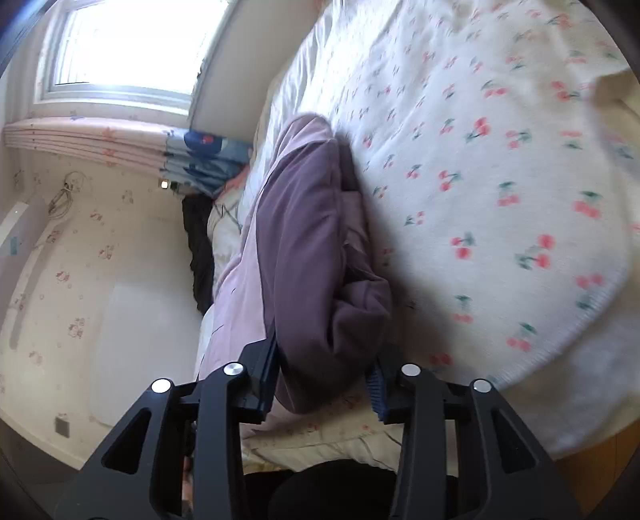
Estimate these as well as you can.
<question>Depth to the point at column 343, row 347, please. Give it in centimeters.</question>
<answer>Approximately 8.7 centimeters.</answer>
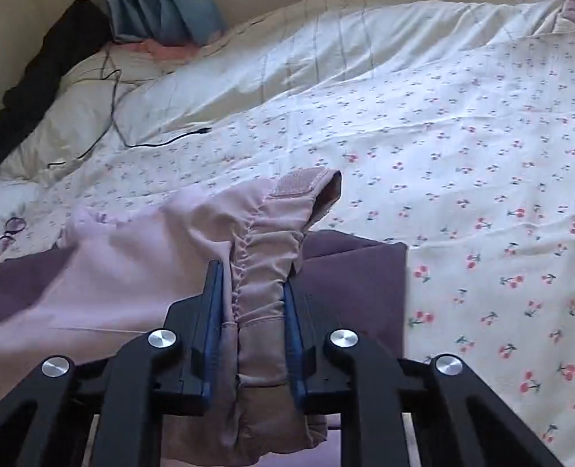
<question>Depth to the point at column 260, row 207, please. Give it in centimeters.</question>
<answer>Approximately 15.5 centimeters.</answer>
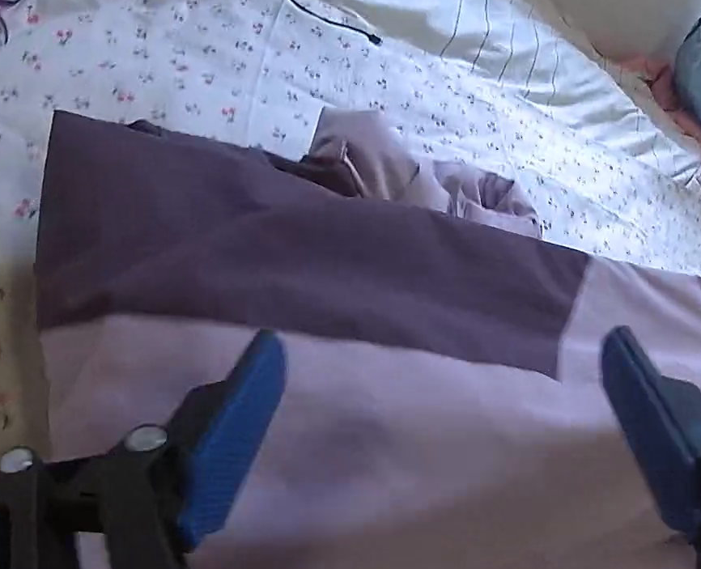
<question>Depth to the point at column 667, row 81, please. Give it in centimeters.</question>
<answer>Approximately 108.8 centimeters.</answer>
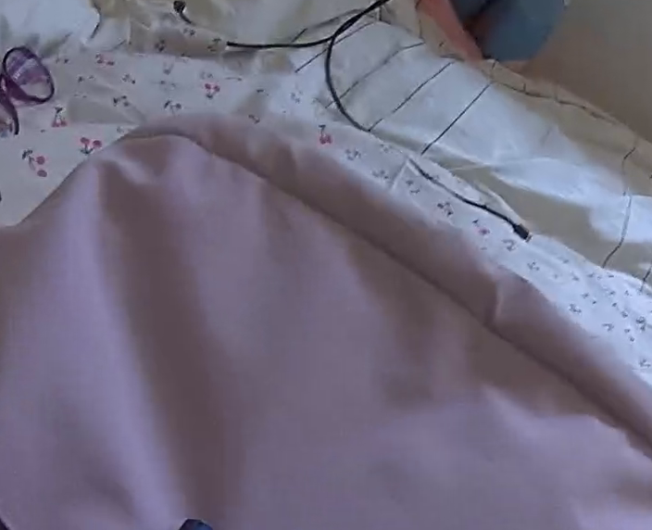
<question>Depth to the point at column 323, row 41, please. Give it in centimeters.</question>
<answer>Approximately 60.1 centimeters.</answer>
